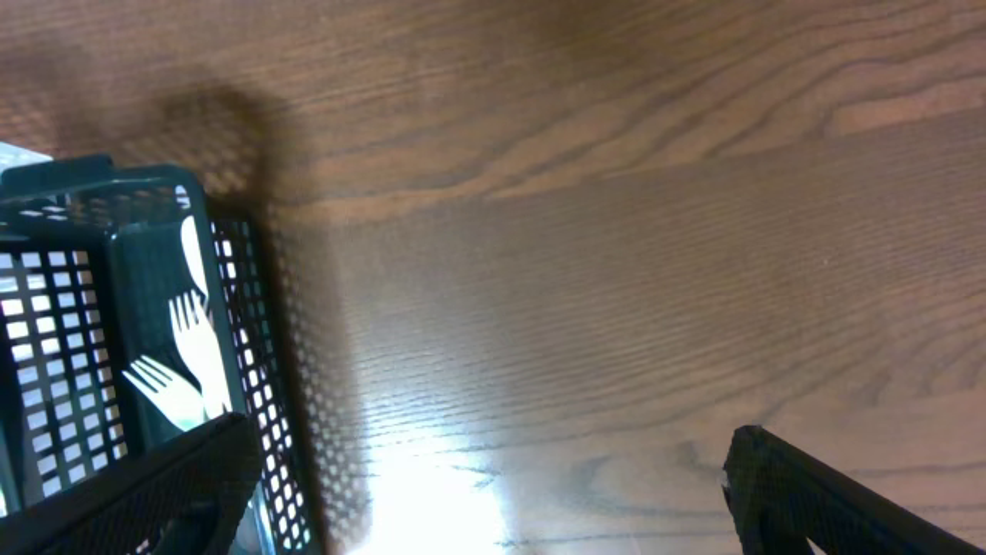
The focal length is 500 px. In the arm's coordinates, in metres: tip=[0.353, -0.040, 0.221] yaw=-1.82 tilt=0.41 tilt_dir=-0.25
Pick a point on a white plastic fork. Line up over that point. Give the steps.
White plastic fork: at (165, 387)
Spot straight below the gripper: (490, 321)
Gap right in the picture ≈ -0.207 m
Gap up in the picture ≈ -0.042 m
Picture right, in the arm's axes = (cos(yaw), sin(yaw)) = (cos(-1.82), sin(-1.82)) = (-0.247, -0.969)
Picture up, in the arm's axes = (-sin(yaw), cos(yaw)) = (0.969, -0.247)
Move = gap right × picture right + gap up × picture up = -0.207 × (-0.247, -0.969) + (-0.042) × (0.969, -0.247) = (0.010, 0.211) m
New position = tip + move = (0.353, -0.040) + (0.010, 0.211) = (0.363, 0.171) m
Length of the move = √(0.010² + 0.211²) = 0.211 m
Already lined up (within 0.02 m)? 0.211 ≥ 0.02, so no
